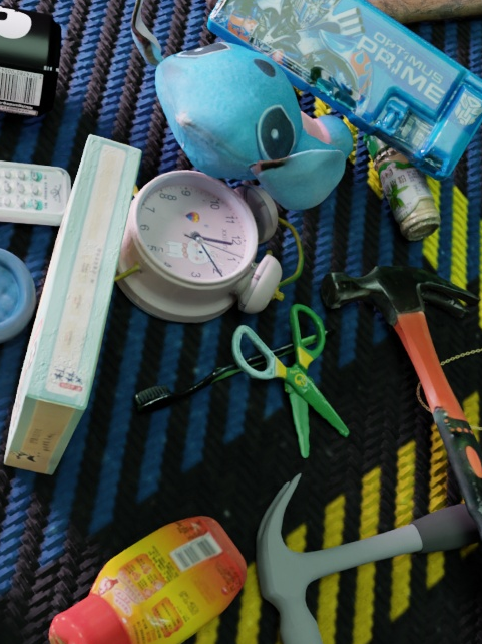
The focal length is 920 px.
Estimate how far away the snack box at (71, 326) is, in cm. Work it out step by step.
Endpoints: (116, 142), (33, 471)
Physical span ≈ 23.3 cm
Apparent span = sqrt((116 - 33)^2 + (471 - 142)^2) = 339 px
Distance from the camera = focal length * physical span / apparent span = 920 * 23.3 / 339 = 63.2 cm
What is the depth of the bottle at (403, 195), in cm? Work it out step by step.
Endpoints: (372, 136), (420, 241)
Physical span ≈ 10.5 cm
Apparent span = sqrt((420 - 372)^2 + (241 - 136)^2) = 115 px
Distance from the camera = focal length * physical span / apparent span = 920 * 10.5 / 115 = 84.0 cm
